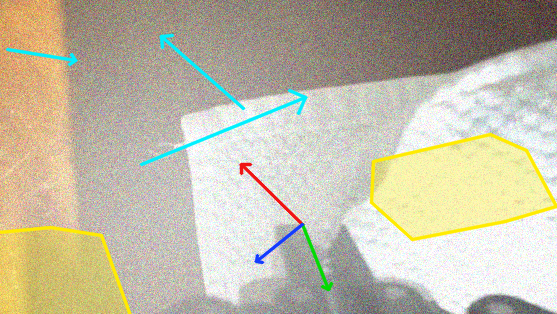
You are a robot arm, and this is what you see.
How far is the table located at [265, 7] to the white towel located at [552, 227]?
0.107 m
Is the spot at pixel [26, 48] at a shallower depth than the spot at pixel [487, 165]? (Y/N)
N
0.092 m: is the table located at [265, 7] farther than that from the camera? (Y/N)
Y
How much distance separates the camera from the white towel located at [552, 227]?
0.194 m
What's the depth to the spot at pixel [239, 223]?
0.223 m
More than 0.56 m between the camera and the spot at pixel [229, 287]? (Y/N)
N
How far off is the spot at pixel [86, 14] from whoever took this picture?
0.215 m
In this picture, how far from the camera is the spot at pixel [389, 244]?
0.194 m
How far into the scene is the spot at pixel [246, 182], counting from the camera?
0.218 m
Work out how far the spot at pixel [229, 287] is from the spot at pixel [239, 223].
0.025 m
